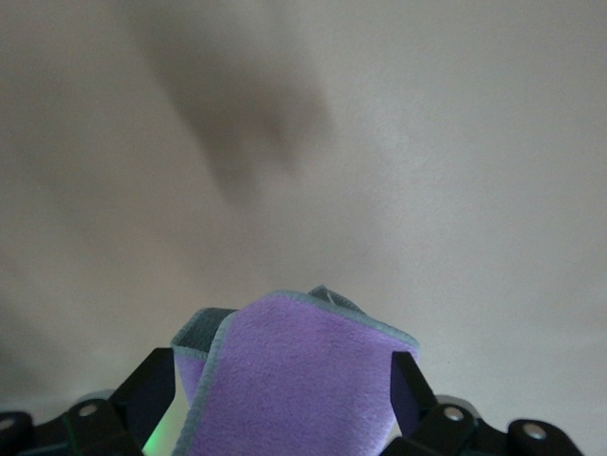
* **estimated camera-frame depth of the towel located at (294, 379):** 19 cm
